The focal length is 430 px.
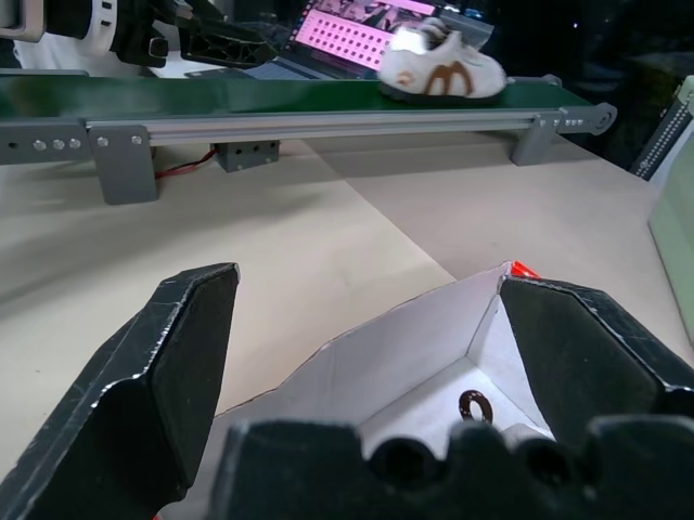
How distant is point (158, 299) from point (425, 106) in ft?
1.486

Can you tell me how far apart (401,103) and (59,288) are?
36.4 cm

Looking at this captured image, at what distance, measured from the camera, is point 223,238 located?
35.0 cm

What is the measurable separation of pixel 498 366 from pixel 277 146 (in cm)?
30.2

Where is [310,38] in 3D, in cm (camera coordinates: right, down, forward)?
(-6.1, -42.1, 81.0)

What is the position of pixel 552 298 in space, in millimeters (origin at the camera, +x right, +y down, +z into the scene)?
(41, 8, 83)

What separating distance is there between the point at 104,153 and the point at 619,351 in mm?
365

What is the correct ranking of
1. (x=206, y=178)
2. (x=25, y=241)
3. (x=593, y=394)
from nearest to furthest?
(x=593, y=394)
(x=25, y=241)
(x=206, y=178)

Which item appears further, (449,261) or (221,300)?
(449,261)

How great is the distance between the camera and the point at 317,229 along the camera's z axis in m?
0.378

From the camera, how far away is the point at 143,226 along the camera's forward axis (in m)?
0.346

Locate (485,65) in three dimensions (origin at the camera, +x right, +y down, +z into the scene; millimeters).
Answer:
(161, -220, 482)

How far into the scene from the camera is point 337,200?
0.418 meters

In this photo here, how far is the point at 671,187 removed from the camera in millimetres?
412

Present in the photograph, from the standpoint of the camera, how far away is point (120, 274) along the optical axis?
30.2 centimetres

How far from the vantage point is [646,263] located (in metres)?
0.401

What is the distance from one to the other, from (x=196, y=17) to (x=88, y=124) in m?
0.116

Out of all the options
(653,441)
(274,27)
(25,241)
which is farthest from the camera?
(274,27)

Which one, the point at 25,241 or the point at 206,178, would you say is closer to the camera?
the point at 25,241

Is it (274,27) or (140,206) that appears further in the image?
(274,27)

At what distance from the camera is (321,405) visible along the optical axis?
0.681ft

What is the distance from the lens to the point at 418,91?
0.459 m

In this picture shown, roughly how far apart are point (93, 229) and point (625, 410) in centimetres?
36.6
